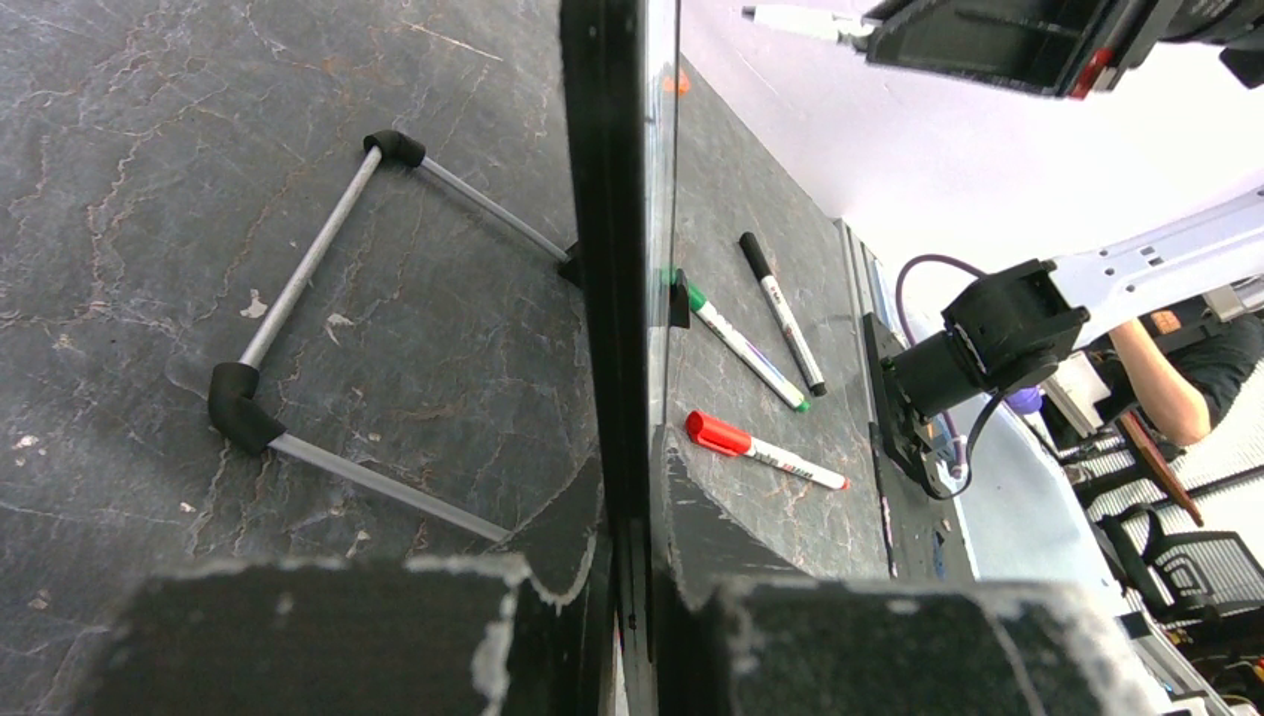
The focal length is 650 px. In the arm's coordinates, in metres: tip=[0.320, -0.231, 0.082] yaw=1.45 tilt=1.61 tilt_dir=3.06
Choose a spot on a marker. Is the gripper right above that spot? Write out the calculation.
Marker: pixel (749, 242)
Going straight down, the gripper lands at: (461, 562)
Gap right in the picture ≈ 0.186 m
Gap up in the picture ≈ 0.321 m
Picture right, in the arm's axes = (cos(yaw), sin(yaw)) = (cos(1.45), sin(1.45)) = (0.121, 0.993)
Picture up, in the arm's axes = (-sin(yaw), cos(yaw)) = (-0.993, 0.121)
Move = gap right * picture right + gap up * picture up = 0.186 * (0.121, 0.993) + 0.321 * (-0.993, 0.121) = (-0.296, 0.224) m
New position = tip + move = (0.320, -0.231) + (-0.296, 0.224) = (0.024, -0.007) m
Length of the move = sqrt((-0.296)^2 + 0.224^2) = 0.371 m
Lined up (within 0.02 m)? 0.371 >= 0.02, so no
